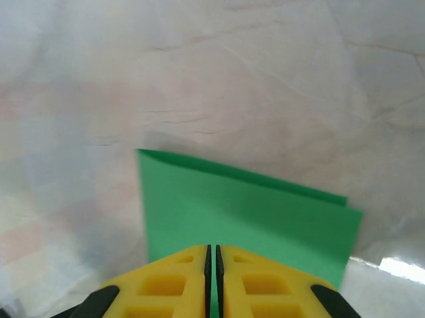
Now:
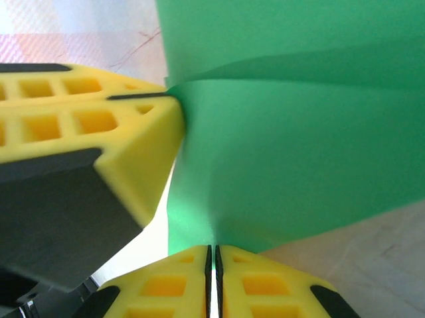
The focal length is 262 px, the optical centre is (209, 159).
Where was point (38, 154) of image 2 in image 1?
out of view
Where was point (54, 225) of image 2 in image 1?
out of view
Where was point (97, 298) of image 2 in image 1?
on the gripper
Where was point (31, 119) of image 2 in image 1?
out of view
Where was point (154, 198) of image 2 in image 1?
out of view
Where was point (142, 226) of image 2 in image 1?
out of view
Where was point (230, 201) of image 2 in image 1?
out of view
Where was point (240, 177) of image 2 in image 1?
out of view
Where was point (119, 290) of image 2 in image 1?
on the gripper
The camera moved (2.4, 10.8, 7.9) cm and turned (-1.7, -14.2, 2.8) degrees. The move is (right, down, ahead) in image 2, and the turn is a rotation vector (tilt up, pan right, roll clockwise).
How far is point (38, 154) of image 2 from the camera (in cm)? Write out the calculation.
In image 1: out of view, so can't triangulate
Depth ≈ 5.5 cm
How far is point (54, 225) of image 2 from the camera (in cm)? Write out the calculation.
In image 1: out of view, so can't triangulate
Depth ≈ 6.1 cm
